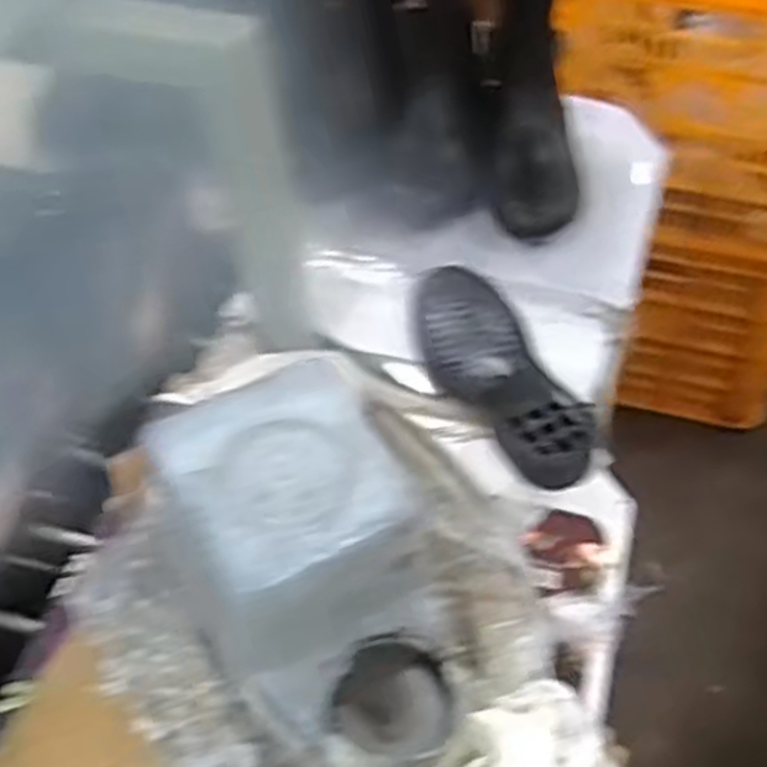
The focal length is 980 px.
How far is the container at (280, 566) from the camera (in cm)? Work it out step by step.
Endpoints: (241, 385), (406, 766)
True size ≈ 20.7 cm
Size in the image = √((406 - 241)² + (766 - 385)²) = 415 px
Depth = focal length · true size / size in the image = 980 · 20.7 / 415 = 48.9 cm
